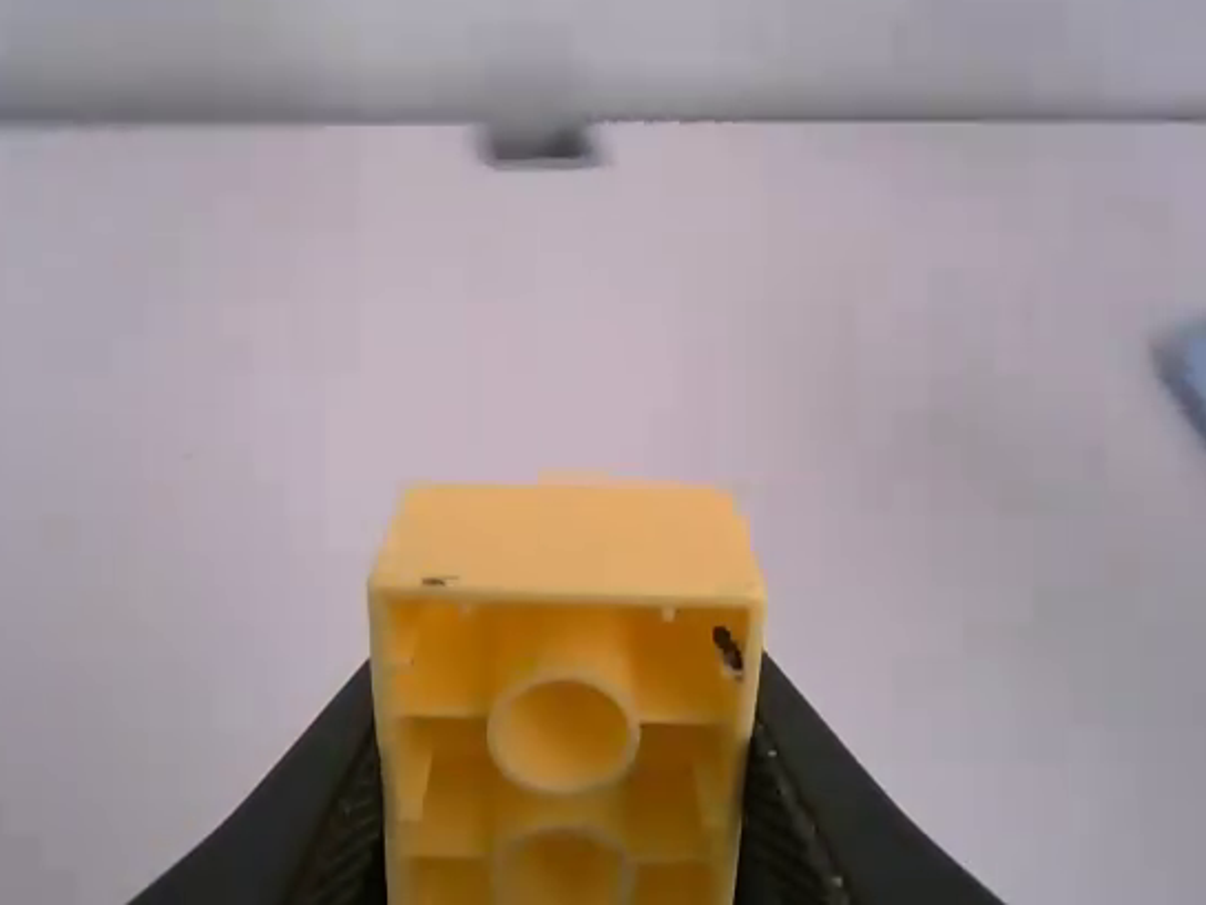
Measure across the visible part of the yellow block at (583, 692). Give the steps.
True size ~ 3.2 cm
Edges: (372, 692), (755, 692)
Size in the image = 755 - 372 = 383 px
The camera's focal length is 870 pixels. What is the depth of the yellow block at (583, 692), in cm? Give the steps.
Depth = focal length * true size / size in the image = 870 * 3.2 / 383 = 7.3 cm
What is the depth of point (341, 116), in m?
0.432
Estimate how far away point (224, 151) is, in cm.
35.9
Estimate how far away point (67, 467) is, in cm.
28.8
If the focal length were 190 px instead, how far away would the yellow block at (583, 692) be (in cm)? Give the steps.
Depth = focal length * true size / size in the image = 190 * 3.2 / 383 = 1.6 cm
